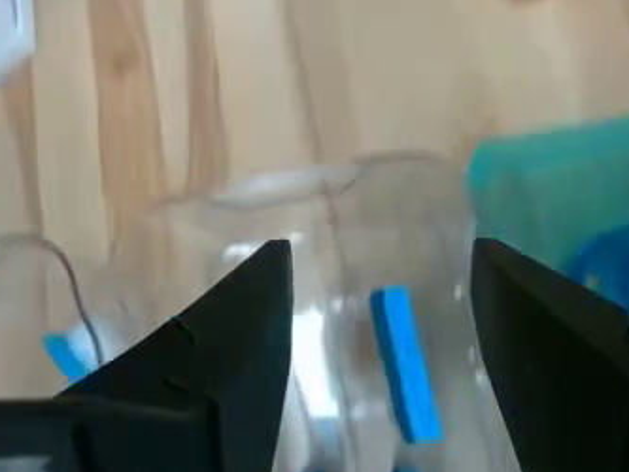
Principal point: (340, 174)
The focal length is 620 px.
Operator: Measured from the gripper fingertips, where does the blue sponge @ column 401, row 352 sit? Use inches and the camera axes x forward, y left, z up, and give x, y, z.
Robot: [5.7, -0.6, -2.3]
